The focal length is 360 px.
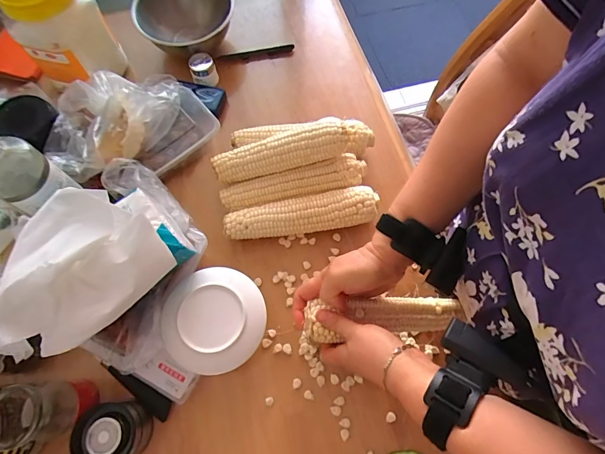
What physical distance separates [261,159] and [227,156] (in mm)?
51

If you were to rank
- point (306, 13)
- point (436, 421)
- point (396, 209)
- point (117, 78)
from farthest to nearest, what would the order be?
point (306, 13), point (117, 78), point (396, 209), point (436, 421)

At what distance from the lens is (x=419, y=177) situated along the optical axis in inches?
14.17

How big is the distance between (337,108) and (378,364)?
0.43 m

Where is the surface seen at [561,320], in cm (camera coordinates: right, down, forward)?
(16.3, 5.9, 22.8)

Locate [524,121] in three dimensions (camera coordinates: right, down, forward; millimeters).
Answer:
(146, -69, 237)

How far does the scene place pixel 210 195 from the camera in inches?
22.24

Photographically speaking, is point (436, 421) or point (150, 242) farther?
point (150, 242)

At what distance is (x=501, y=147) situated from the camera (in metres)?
0.26

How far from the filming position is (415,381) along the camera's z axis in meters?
0.31

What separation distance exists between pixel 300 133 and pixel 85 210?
0.27 m

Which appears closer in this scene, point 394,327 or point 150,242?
point 150,242

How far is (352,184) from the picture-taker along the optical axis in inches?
20.33

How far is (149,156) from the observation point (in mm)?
552

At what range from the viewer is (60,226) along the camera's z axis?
0.35 meters

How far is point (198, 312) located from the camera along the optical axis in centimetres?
42.0

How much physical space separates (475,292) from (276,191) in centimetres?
28.3

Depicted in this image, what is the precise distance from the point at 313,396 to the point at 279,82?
0.51 metres

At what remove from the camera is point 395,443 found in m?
0.43

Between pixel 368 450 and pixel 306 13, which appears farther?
pixel 306 13

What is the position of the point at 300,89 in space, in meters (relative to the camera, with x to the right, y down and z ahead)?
(-0.004, -0.239, 0.626)

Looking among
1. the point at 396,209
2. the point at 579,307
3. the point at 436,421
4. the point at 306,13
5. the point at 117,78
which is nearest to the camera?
the point at 579,307

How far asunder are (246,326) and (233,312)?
2.3 centimetres
